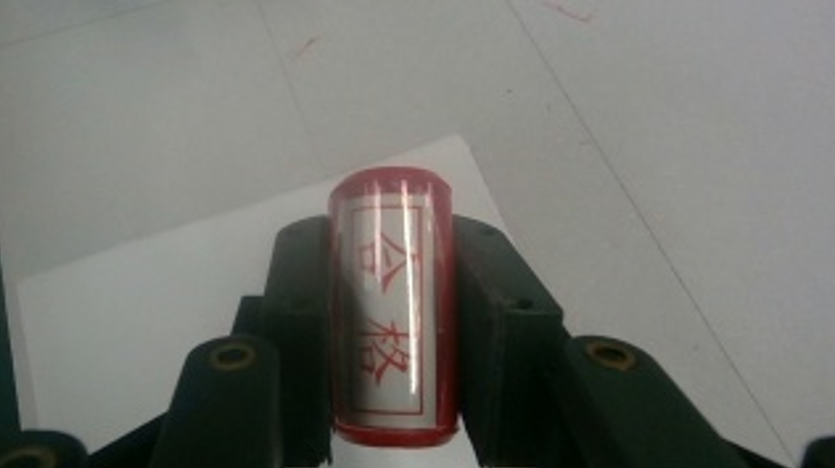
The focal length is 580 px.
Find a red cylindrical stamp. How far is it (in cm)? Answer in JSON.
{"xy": [392, 202], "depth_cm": 9.0}
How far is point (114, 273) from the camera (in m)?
0.178
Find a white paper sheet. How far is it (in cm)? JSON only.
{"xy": [122, 308], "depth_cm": 17.3}
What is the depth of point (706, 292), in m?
0.175
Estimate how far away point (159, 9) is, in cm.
22.2
